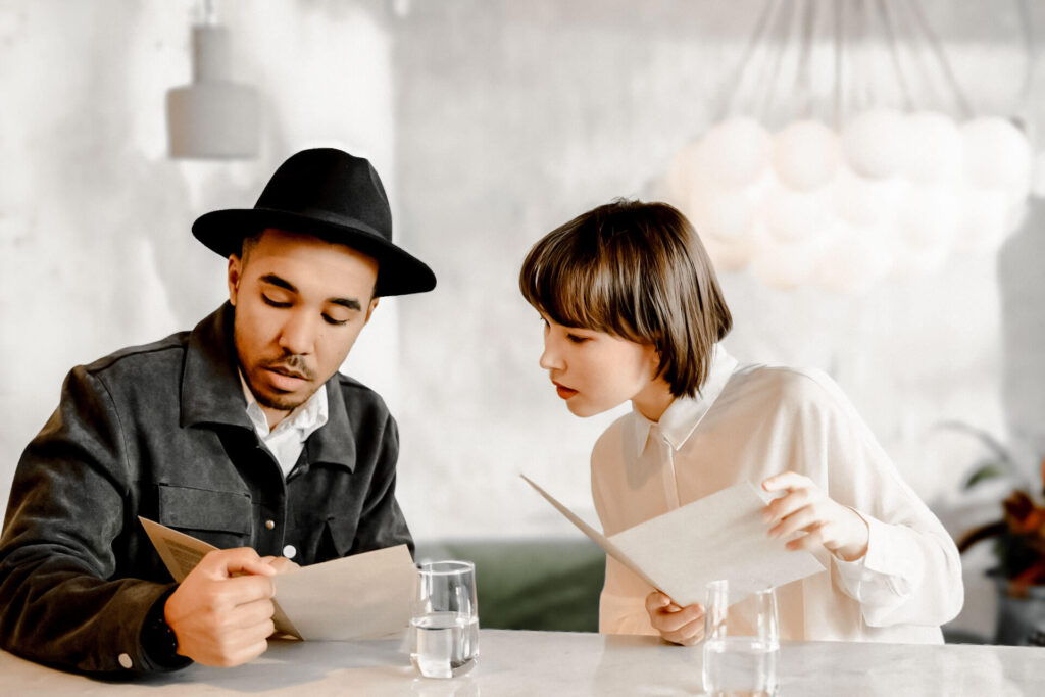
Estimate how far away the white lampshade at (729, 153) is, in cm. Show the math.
Edges: (697, 153), (770, 153)
Real size ≈ 22.0 cm
Size in pixels = 770 − 697 = 73 px
Focal length ≈ 1020 px
Distance = focal length × real size / size in pixels = 1020 × 22.0 / 73 = 307.4 cm
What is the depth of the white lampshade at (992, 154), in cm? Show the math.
Edges: (996, 117), (996, 189)
Real size ≈ 21.3 cm
Size in pixels = 189 − 117 = 72 px
Distance = focal length × real size / size in pixels = 1020 × 21.3 / 72 = 301.8 cm
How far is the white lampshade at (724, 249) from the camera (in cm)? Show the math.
Edges: (702, 241), (750, 251)
Real size ≈ 14.9 cm
Size in pixels = √((750 − 702)² + (251 − 241)²) = 49 px
Distance = focal length × real size / size in pixels = 1020 × 14.9 / 49 = 310.2 cm
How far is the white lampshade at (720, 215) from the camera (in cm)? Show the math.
Edges: (687, 211), (753, 211)
Real size ≈ 19.9 cm
Size in pixels = 753 − 687 = 66 px
Distance = focal length × real size / size in pixels = 1020 × 19.9 / 66 = 307.5 cm
